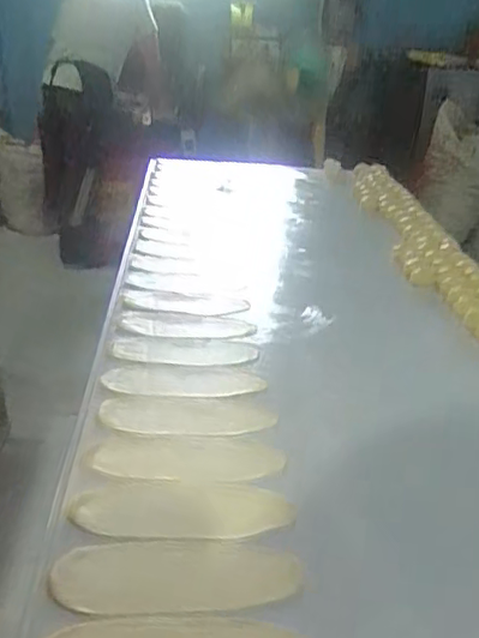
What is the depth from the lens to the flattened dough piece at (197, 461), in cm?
83.9
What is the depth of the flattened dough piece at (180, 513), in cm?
75.5
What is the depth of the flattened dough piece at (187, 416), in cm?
92.3
